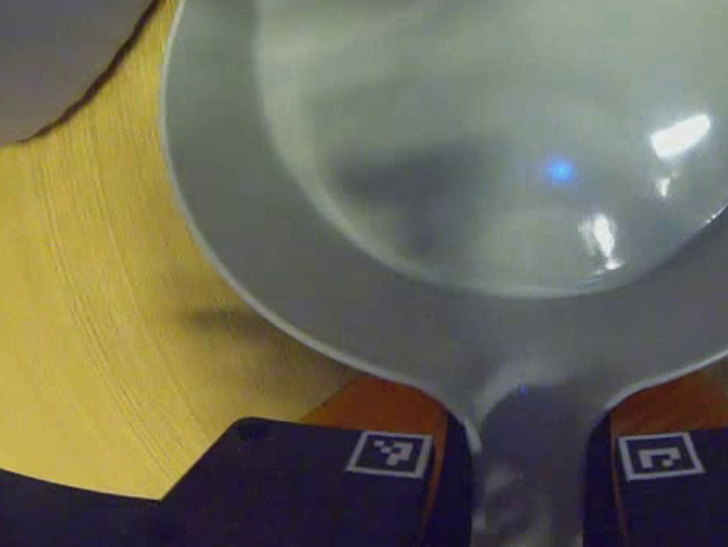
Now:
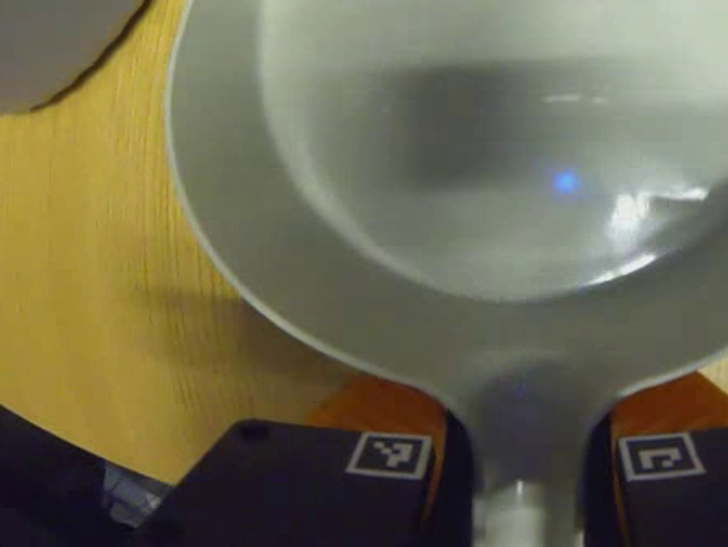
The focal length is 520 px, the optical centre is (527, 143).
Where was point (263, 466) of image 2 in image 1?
on the gripper
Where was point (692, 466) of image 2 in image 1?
on the gripper
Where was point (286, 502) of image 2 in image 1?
on the gripper
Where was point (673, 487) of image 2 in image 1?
on the gripper
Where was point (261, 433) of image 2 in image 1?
on the gripper
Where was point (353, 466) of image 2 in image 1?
on the gripper
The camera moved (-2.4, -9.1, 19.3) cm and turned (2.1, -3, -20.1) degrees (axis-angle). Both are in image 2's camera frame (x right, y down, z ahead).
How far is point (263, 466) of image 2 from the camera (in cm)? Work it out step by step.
Same point in image 1: it moves with the camera, so can't triangulate
Depth by eye ≈ 6.3 cm
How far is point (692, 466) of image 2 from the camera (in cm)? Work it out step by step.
Same point in image 1: it moves with the camera, so can't triangulate
Depth by eye ≈ 6.8 cm
